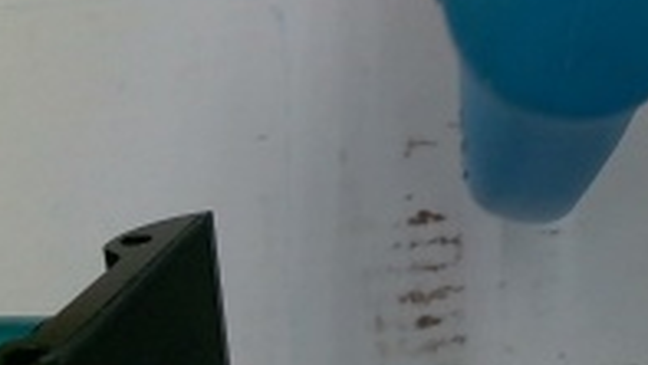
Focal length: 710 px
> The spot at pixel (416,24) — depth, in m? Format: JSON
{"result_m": 0.327}
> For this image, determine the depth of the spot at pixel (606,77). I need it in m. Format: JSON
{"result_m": 0.110}
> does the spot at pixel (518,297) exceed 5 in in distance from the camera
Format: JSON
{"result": true}
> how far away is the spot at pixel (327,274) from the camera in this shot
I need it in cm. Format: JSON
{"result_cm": 31.6}
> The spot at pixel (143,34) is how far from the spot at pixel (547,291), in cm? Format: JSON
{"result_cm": 22.4}
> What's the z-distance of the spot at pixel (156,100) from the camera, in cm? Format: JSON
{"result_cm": 35.4}
